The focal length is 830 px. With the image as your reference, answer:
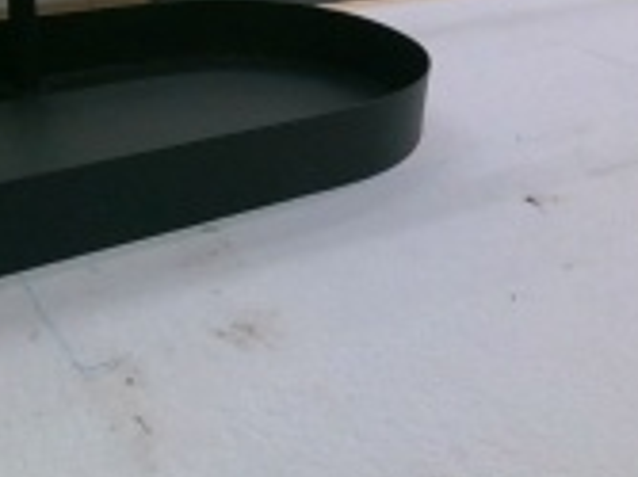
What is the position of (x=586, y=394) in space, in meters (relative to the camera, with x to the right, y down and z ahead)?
(0.064, 0.037, 0.207)

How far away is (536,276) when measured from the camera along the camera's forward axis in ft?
0.83

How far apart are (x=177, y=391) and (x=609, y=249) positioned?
0.15 m

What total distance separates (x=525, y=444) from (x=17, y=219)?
0.14 meters

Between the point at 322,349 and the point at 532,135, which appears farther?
the point at 532,135

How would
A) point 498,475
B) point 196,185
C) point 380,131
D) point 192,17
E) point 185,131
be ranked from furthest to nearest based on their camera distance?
point 192,17, point 185,131, point 380,131, point 196,185, point 498,475

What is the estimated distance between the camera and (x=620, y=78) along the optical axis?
42.3cm

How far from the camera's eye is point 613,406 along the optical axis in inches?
8.04

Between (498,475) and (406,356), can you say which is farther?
(406,356)

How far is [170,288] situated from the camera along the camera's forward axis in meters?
0.24

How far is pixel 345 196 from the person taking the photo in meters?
0.29

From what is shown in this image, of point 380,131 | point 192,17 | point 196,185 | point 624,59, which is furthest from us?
point 624,59

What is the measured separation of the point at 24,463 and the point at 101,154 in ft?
0.52

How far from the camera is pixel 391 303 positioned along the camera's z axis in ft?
0.78

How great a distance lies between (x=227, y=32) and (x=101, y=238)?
0.19 m

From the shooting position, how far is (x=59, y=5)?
187.5 cm

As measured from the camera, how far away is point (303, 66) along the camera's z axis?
40.2cm

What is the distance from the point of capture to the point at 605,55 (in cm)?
45.7

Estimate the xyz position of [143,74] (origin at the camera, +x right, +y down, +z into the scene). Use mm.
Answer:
(-84, -78, 385)

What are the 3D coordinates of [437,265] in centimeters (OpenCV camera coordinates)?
(3.6, 0.8, 25.6)

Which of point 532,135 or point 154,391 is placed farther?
point 532,135

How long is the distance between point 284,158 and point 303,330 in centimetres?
7.4

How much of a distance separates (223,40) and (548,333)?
0.794ft
